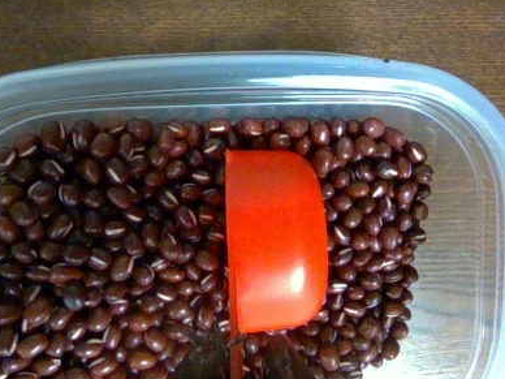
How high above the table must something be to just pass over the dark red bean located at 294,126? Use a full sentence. Measured up from the table, the highest point of the dark red bean located at 294,126 is at 1.9 inches.
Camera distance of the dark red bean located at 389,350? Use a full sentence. The dark red bean located at 389,350 sits 5.9 inches from the camera.
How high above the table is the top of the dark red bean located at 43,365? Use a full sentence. The top of the dark red bean located at 43,365 is 2.5 inches above the table.
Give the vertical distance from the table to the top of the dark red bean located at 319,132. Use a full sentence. The top of the dark red bean located at 319,132 is 1.8 inches above the table.
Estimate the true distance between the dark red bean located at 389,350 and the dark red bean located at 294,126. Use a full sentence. distance from the dark red bean located at 389,350 to the dark red bean located at 294,126 is roughly 3.4 inches
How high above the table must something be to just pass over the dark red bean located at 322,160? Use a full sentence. Measured up from the table, the highest point of the dark red bean located at 322,160 is at 1.8 inches.
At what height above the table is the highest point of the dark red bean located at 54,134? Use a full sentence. Measured up from the table, the highest point of the dark red bean located at 54,134 is at 2.3 inches.
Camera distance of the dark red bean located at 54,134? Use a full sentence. The camera sees the dark red bean located at 54,134 at a depth of 4.4 inches.
